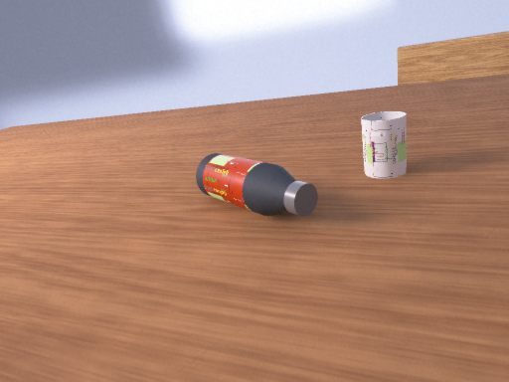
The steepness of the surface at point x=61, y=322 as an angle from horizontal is 0°.
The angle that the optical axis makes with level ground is 21°.
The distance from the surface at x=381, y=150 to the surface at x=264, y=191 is 150 millimetres.
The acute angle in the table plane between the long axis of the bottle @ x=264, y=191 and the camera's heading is 36°.
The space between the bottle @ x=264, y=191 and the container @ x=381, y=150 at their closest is 105 millimetres.
